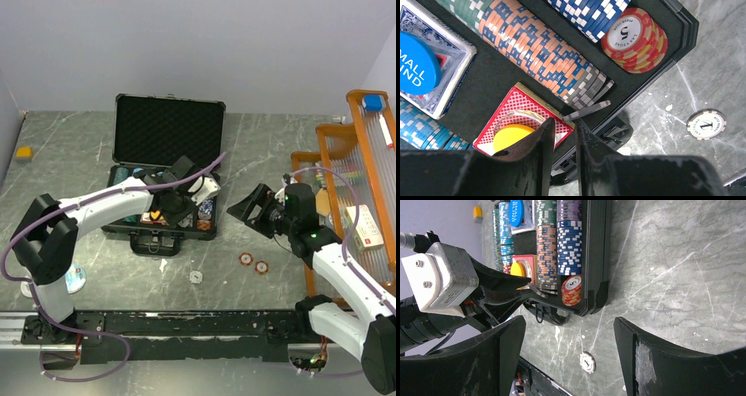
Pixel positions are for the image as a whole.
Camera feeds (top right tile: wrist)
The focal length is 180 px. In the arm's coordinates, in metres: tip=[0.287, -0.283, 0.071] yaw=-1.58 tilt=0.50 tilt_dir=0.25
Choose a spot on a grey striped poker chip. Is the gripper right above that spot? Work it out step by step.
Grey striped poker chip: at (586, 111)
Going straight down, the gripper lands at: (565, 119)
Error right in the picture ≈ 0.018 m
Error up in the picture ≈ 0.013 m
Picture right, in the arm's axes = (cos(yaw), sin(yaw)) = (cos(-1.58), sin(-1.58)) = (-0.009, -1.000)
Picture up, in the arm's axes = (-sin(yaw), cos(yaw)) = (1.000, -0.009)
Move = error right × picture right + error up × picture up = 0.018 × (-0.009, -1.000) + 0.013 × (1.000, -0.009) = (0.013, -0.018) m
Goal = tip + move = (0.287, -0.283) + (0.013, -0.018) = (0.300, -0.301) m
Length of the move = √(0.013² + (-0.018)²) = 0.022 m
Lined up (within 0.02 m)? 0.022 ≥ 0.02, so no
